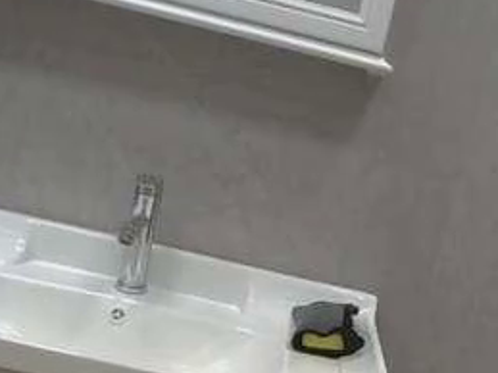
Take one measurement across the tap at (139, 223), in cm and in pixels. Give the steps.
Physical size: about 19.5 cm
Opposite edges: (128, 293), (147, 175)
Size in pixels = sqrt((147 - 128)^2 + (293 - 175)^2) = 120 px
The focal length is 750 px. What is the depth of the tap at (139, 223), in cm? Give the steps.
Distance from the camera = focal length * physical size / size in pixels = 750 * 19.5 / 120 = 121.9 cm
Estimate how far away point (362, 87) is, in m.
1.246
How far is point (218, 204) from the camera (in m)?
1.271
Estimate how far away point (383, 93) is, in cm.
124.9
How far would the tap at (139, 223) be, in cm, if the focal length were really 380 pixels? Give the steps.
Distance from the camera = focal length * physical size / size in pixels = 380 * 19.5 / 120 = 61.8 cm
